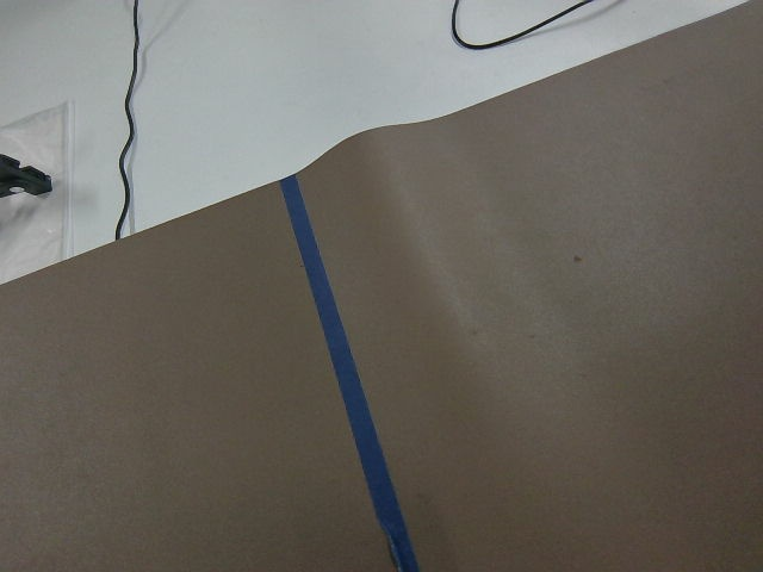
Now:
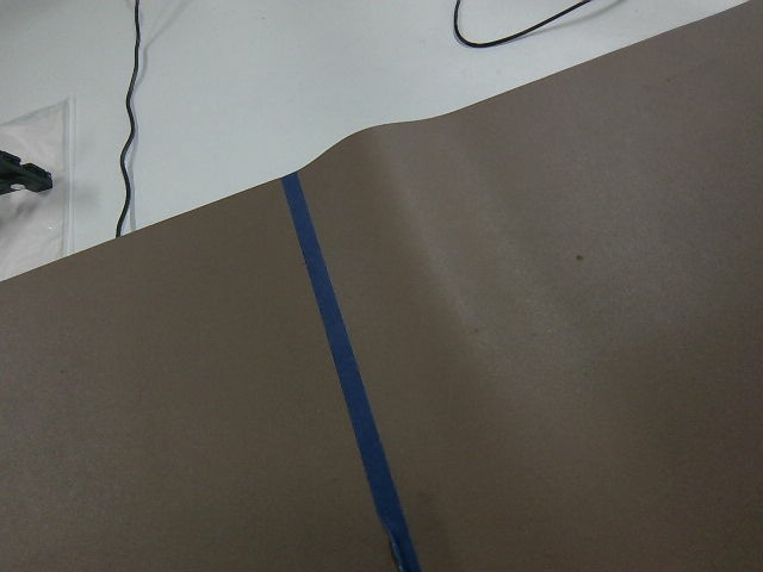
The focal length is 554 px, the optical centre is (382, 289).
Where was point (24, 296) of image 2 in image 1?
[23, 298]
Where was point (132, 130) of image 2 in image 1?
[131, 132]
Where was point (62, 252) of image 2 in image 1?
[61, 254]
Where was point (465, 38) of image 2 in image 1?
[463, 40]
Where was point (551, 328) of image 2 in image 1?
[549, 329]
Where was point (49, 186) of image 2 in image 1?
[48, 189]
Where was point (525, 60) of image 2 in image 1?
[523, 61]
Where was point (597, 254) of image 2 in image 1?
[595, 255]
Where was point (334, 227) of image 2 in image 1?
[332, 229]
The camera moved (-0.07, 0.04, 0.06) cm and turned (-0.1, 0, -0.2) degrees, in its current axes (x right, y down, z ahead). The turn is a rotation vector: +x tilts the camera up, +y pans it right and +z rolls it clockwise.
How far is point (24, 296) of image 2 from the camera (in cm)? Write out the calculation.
Same point in image 1: (23, 298)
Lens distortion: small
Corrected for the turn = (23, 298) rotated by (0.1, 0, 0.2) degrees = (23, 296)
Disparity in x = 23 - 24 = -1 px, too small to triangulate
Depth by eye ≈ 31.8 cm
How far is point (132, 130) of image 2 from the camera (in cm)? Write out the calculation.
Same point in image 1: (131, 132)
Lens distortion: small
Corrected for the turn = (131, 132) rotated by (0.1, 0, 0.2) degrees = (131, 130)
Disparity in x = 131 - 132 = -1 px, too small to triangulate
Depth by eye ≈ 52.9 cm
